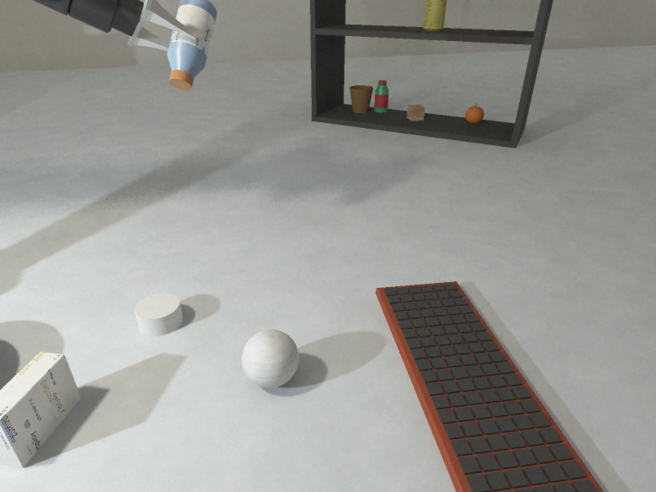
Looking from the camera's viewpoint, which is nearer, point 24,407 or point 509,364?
point 24,407

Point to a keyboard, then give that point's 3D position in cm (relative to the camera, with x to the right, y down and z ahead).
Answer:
(477, 397), at (16.6, 16.8, 49.8)

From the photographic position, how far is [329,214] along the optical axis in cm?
93.9

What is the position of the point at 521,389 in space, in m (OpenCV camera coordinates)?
(0.220, 0.162, 0.508)

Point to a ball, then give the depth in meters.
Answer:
(270, 358), 0.494 meters

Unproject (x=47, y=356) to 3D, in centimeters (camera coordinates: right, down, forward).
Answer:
(-30.0, 11.8, 48.0)

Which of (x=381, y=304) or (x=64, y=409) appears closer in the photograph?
(x=64, y=409)

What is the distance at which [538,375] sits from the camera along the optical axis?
549 mm

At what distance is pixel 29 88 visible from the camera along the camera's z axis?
2.115 metres

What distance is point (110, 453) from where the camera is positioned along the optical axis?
0.455 metres

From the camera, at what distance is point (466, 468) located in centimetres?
42.3

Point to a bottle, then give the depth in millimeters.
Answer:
(189, 48), 589 millimeters

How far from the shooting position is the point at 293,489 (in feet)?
1.388

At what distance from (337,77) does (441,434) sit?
1462 millimetres

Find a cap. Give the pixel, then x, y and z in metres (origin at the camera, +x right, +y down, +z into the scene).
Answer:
[158,314], at (-0.228, 0.092, 0.602)

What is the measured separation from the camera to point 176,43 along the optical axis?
0.589 m

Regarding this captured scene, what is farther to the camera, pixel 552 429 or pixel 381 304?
pixel 381 304

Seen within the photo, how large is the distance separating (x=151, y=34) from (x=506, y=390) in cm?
64.1

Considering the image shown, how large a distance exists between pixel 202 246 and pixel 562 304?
1.992 feet

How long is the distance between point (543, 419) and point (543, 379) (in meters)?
0.082

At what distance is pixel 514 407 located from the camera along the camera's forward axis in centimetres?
48.5
